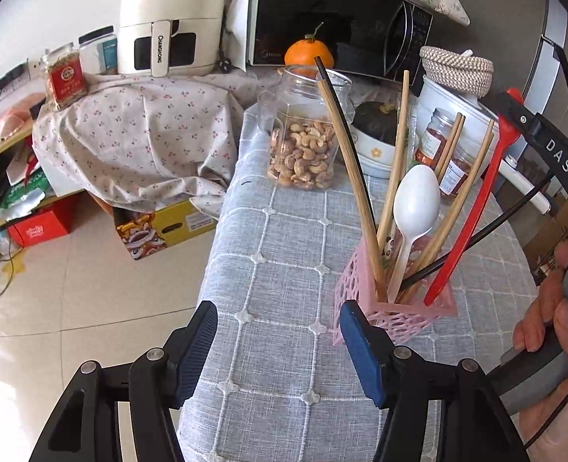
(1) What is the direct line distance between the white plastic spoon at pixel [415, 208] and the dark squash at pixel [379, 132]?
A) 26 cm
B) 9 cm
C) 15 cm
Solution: A) 26 cm
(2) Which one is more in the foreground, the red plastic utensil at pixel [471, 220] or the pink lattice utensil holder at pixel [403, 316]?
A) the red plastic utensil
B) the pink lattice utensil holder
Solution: A) the red plastic utensil
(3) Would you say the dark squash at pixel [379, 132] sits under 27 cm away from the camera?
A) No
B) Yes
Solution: A) No
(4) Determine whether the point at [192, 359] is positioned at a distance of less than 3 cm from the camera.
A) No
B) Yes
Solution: A) No
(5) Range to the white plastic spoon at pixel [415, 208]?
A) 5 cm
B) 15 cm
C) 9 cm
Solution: B) 15 cm
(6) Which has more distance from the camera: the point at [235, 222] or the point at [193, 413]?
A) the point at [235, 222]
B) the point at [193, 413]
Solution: A) the point at [235, 222]
